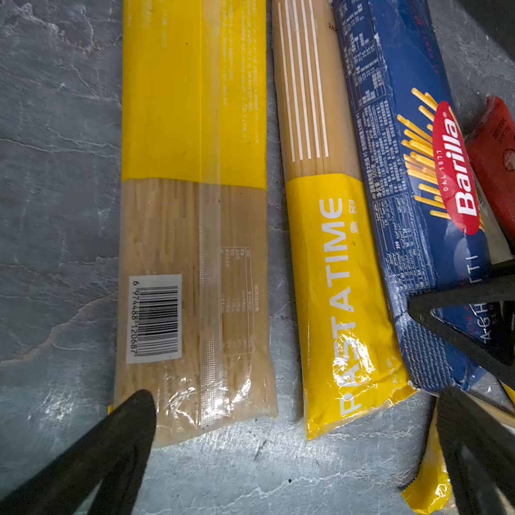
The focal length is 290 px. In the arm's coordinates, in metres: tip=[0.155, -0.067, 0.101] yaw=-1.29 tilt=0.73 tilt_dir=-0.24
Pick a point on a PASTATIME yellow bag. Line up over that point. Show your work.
PASTATIME yellow bag: at (356, 380)
Where the gripper would land: (243, 363)
Offset right in the image ≈ 0.073 m
Offset up in the image ≈ -0.017 m
Image right, in the arm's axes = (cos(yaw), sin(yaw)) = (cos(-1.29), sin(-1.29)) = (0.277, -0.961)
Image up, in the arm's axes = (-sin(yaw), cos(yaw)) = (0.961, 0.277)
Move = offset right × image right + offset up × image up = 0.073 × (0.277, -0.961) + (-0.017) × (0.961, 0.277) = (0.004, -0.075) m
New position = tip + move = (0.155, -0.067) + (0.004, -0.075) = (0.159, -0.142) m
Distance to move = √(0.004² + (-0.075)²) = 0.075 m
Lined up already (within 0.02 m)? 0.075 ≥ 0.02, so no
